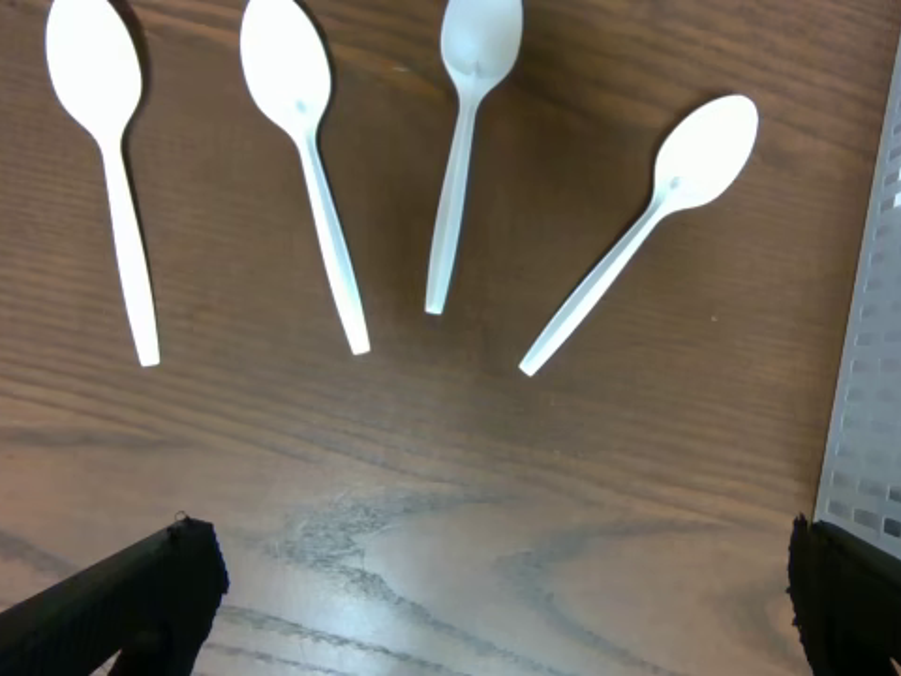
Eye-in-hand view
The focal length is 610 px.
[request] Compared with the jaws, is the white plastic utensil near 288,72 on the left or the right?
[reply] Left.
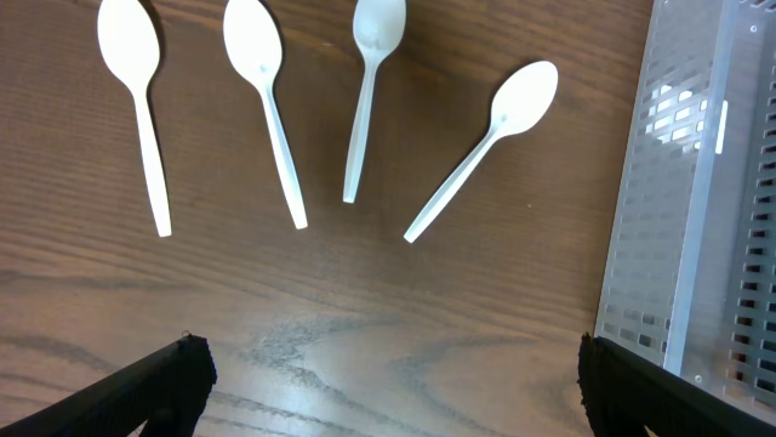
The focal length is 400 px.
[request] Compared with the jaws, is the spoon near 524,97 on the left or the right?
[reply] Right.
